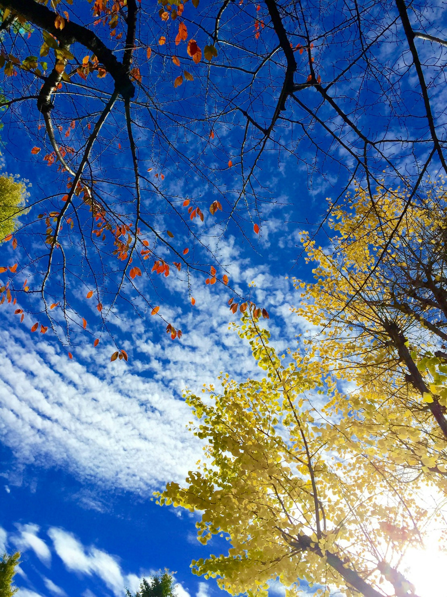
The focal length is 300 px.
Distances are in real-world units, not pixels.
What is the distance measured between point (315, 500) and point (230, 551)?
3.29ft

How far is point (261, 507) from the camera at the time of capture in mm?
3219

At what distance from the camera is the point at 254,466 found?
323 centimetres

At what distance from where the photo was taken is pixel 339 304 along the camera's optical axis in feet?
19.1

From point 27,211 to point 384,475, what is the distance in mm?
5276

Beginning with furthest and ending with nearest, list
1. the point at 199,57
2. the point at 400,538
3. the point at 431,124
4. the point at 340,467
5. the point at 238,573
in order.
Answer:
the point at 400,538
the point at 340,467
the point at 238,573
the point at 199,57
the point at 431,124

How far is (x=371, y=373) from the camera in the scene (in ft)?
15.4

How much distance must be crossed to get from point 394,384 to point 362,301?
1.83 m

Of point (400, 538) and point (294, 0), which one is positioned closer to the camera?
point (294, 0)

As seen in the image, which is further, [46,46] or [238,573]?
[238,573]

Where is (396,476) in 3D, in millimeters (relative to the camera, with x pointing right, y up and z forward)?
(2654, -2727, 4609)

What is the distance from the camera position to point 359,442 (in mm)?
3037

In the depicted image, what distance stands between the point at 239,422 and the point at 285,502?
1.19 meters

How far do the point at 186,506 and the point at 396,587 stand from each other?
2.96 meters

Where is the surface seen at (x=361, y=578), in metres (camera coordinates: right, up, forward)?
(1.61, -3.26, 3.51)

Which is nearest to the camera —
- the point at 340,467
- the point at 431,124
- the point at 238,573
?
the point at 431,124

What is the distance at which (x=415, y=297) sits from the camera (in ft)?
14.8

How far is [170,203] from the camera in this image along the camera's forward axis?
108 inches

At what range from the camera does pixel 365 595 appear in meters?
3.37

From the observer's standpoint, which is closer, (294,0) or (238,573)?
(294,0)

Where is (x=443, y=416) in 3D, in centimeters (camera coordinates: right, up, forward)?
(283, -152, 388)

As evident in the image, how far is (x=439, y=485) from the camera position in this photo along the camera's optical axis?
4.66 meters

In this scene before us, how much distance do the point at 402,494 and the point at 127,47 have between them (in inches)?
273
